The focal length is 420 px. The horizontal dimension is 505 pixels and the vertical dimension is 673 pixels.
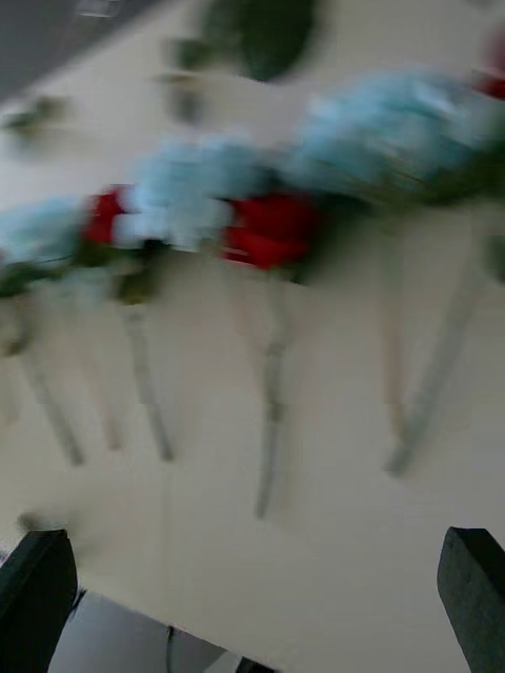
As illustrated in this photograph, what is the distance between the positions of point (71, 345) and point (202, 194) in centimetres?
33.9

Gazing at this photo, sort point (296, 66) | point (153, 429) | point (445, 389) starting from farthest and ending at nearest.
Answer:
point (153, 429), point (296, 66), point (445, 389)

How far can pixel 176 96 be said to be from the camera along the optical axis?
18.59 inches

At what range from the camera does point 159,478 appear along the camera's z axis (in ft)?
1.60

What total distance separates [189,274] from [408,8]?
30.9 centimetres

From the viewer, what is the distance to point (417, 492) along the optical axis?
0.34 metres

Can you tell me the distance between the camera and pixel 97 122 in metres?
0.55

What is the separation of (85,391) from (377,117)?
1.535ft

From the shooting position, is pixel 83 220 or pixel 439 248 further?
pixel 83 220

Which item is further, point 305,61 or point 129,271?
point 129,271

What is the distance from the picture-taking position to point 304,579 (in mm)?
389

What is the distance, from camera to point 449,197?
12.64 inches

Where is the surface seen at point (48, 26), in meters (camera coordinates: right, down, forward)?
(-0.889, -1.398, 1.835)

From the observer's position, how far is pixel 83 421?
560 millimetres

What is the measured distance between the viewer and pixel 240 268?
42.6 centimetres

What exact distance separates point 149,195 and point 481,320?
0.29m

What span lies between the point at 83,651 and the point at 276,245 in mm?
2124

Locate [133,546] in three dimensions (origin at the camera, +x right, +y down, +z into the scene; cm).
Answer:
(-14.2, 26.0, 51.2)

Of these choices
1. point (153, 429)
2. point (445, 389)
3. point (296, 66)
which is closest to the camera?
point (445, 389)

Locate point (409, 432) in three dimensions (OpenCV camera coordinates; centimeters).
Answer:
(13.4, 7.8, 33.9)

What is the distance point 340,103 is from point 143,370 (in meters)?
0.35

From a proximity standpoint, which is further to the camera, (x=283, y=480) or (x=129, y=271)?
(x=129, y=271)

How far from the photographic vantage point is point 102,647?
5.507 feet
